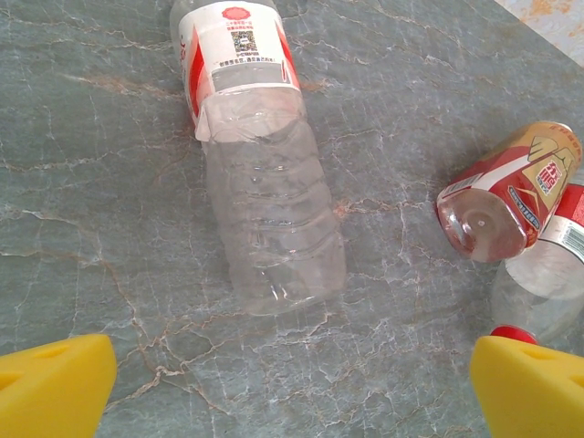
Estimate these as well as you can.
Q1. State how much farther from the camera the surface at (462,63) is than the surface at (544,385). (in m) Roughly is fine. Digits only.
A1. 0.31

Q2. State how much farther from the camera the surface at (406,422) is than the labelled bottle at (265,211). (in m) Roughly is fine. Digits only.
A2. 0.07

Q3. State how much farther from the camera the surface at (495,36) is than the surface at (429,54). (in m) Roughly is fine. Digits only.
A3. 0.07

Q4. Please tell me the depth of the surface at (128,318) as seen from the camera. (in m) Roughly is fine. Digits only.
A4. 0.18

Q5. i need the depth for the surface at (225,292)
(in m) Roughly is fine. Digits only.
A5. 0.21

Q6. Estimate the real-world distance between the surface at (128,318) and the labelled bottle at (265,211). (in m) Roughly is fine. Digits only.
A6. 0.09

Q7. So how far is the surface at (495,36) from the surface at (429,54) (m)? Roughly is fine. Digits only.
A7. 0.14

